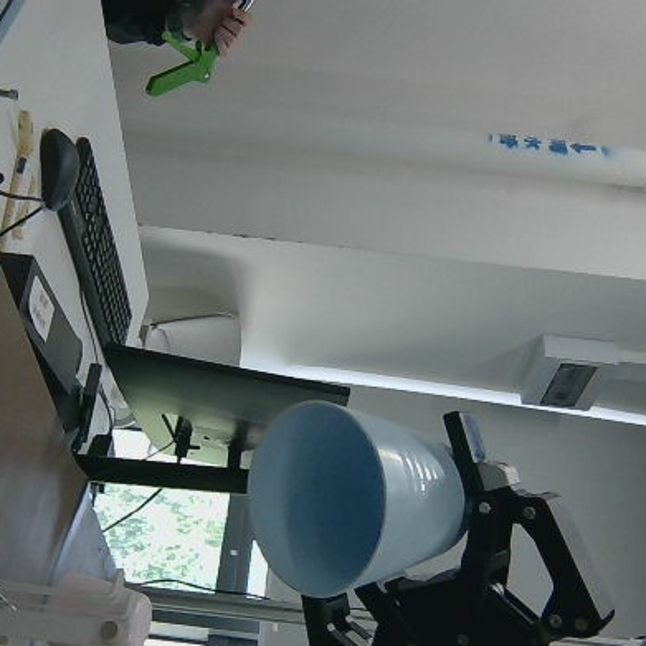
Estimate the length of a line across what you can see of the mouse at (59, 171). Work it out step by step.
Real size ~ 10.1 cm
Endpoints: (59, 131), (59, 207)
Size in the image = 207 - 131 = 76 px
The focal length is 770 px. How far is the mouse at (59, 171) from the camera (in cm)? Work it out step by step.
Depth = focal length * real size / size in the image = 770 * 10.1 / 76 = 102.3 cm
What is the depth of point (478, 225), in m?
2.364
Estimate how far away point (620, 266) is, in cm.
230.4
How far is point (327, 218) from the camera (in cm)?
237.2
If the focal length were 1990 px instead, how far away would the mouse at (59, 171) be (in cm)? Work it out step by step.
Depth = focal length * real size / size in the image = 1990 * 10.1 / 76 = 264.5 cm
